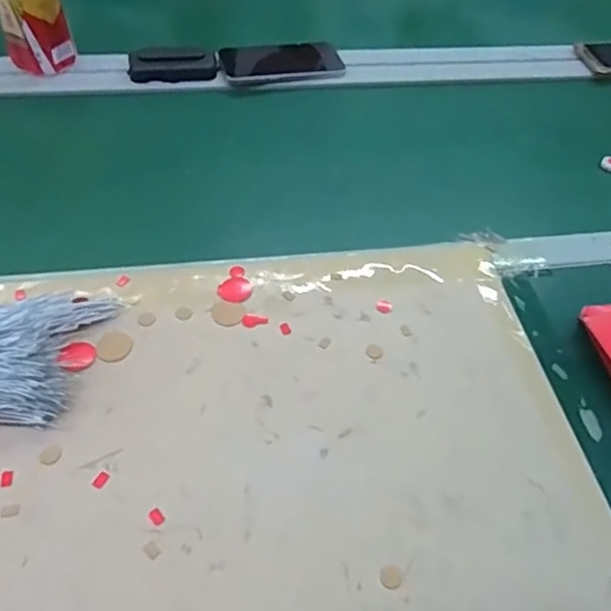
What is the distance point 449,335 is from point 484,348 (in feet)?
0.103

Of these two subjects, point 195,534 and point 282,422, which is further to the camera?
point 282,422

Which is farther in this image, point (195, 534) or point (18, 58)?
point (18, 58)

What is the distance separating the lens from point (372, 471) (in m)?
0.430

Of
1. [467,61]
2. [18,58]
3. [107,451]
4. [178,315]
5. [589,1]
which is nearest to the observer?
[107,451]

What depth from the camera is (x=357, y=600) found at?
373 mm

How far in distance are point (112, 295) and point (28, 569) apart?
0.220 meters

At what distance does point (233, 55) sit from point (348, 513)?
60.9 cm

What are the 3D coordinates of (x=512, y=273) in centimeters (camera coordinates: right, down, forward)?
(19.9, -3.1, 56.2)

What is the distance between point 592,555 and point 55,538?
0.359 metres

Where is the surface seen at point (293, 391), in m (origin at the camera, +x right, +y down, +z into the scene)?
(-0.009, 0.068, 0.470)

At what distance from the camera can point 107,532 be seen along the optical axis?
396 millimetres

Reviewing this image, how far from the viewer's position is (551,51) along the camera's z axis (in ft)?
2.790

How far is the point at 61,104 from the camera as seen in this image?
2.369ft

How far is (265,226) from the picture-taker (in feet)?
2.249

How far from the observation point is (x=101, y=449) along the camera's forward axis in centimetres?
43.2

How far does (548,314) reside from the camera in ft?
1.756

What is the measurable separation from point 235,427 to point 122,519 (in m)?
0.098

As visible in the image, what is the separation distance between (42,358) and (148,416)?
9.0 cm

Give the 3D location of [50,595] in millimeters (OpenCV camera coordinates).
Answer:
(-157, 179, 374)

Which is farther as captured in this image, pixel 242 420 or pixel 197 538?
pixel 242 420

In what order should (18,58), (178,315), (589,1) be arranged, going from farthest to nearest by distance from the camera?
(589,1) → (18,58) → (178,315)

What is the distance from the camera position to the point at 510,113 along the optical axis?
2.504 ft
